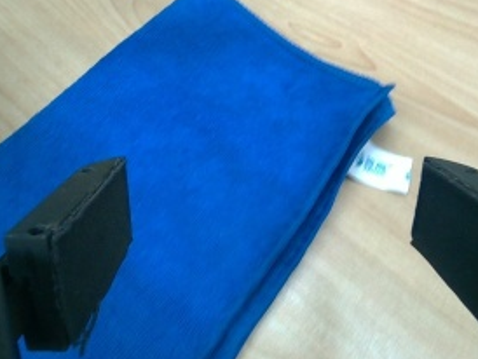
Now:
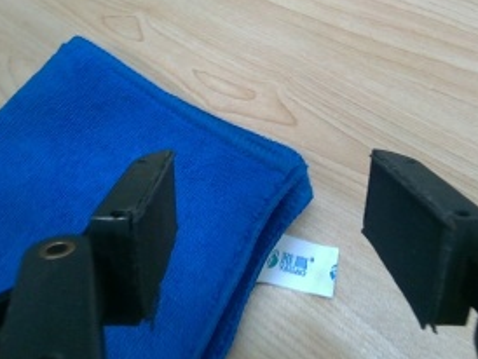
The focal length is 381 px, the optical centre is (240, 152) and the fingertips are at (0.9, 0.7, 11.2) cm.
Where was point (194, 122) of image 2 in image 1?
[296, 56]
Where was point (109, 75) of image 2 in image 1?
[230, 11]
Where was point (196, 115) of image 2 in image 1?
[297, 51]
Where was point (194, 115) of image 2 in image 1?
[296, 51]
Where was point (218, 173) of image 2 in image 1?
[315, 95]
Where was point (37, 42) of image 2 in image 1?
out of view
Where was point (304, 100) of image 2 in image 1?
[381, 52]
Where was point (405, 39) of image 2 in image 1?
[467, 15]
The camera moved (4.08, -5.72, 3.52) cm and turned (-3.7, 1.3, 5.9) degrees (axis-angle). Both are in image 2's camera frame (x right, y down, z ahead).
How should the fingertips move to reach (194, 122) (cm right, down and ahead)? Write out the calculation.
Same point in image 1: (296, 56)
Lens distortion: small
With the camera's turn undone = (296, 56) rotated by (3.7, -1.3, -5.9) degrees = (277, 25)
Disparity in y = 25 − 122 = -97 px
Pixels from centre = 25 − 152 = -127 px
Depth = (focal length × move down − pixels from centre × move ahead) / disparity = (381 × (-5.72) − (-127) × 3.52) / (-97) = (-2179.32 − (-447.04)) / (-97) = -1732.28 / (-97) = 17.9 cm
Right of the camera = (x − centre x) × depth / focal length = (194 − 240) × 17.9 / 381 = -2.2 cm
Down from the camera = (y − centre y) × depth / focal length = (122 − 152) × 17.9 / 381 = -1.4 cm
From the fingertips = (right, down, depth) − fingertips = (-2.2, -1.4, 17.9) − (0.9, 0.7, 11.2) = (-3.1, -2.1, 6.7) cm
Is that point where the fingertips would close? no
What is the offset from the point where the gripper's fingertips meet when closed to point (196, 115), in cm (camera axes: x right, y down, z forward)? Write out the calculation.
Same point in image 1: (297, 51)
Lens distortion: small
With the camera's turn undone = (297, 51) rotated by (3.7, -1.3, -5.9) degrees = (277, 20)
Disparity in y = 20 − 115 = -95 px
Pixels from centre = 20 − 152 = -132 px
Depth = (focal length × move down − pixels from centre × move ahead) / disparity = (381 × (-5.72) − (-132) × 3.52) / (-95) = (-2179.32 − (-464.64)) / (-95) = -1714.68 / (-95) = 18.0 cm
Right of the camera = (x − centre x) × depth / focal length = (196 − 240) × 18.0 / 381 = -2.1 cm
Down from the camera = (y − centre y) × depth / focal length = (115 − 152) × 18.0 / 381 = -1.7 cm
From the fingertips = (right, down, depth) − fingertips = (-2.1, -1.7, 18.0) − (0.9, 0.7, 11.2) = (-3.0, -2.4, 6.8) cm
Is that point where the fingertips would close? no
